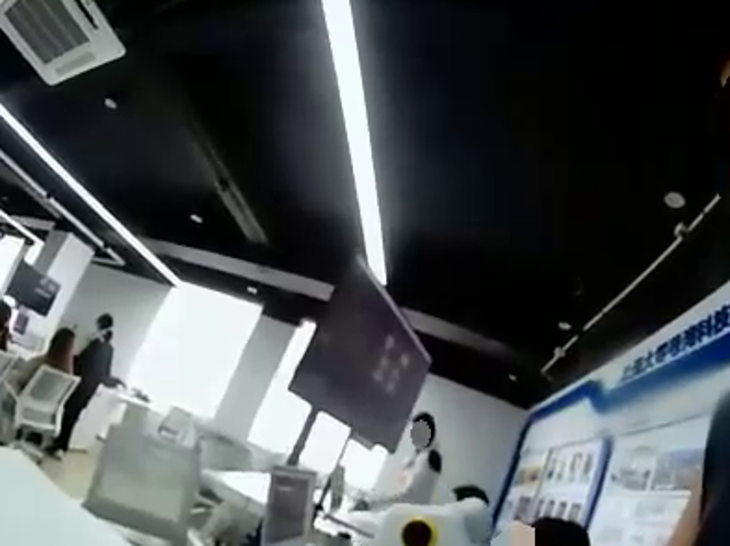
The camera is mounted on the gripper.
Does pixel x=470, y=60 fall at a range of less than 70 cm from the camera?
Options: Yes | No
No
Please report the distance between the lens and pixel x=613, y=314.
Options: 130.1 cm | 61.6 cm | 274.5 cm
274.5 cm
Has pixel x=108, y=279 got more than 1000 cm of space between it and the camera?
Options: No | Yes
No
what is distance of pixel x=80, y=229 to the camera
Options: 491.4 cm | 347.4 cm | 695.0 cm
491.4 cm
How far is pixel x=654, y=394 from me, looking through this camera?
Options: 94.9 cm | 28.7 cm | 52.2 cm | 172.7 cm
172.7 cm
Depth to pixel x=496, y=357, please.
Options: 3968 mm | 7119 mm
3968 mm
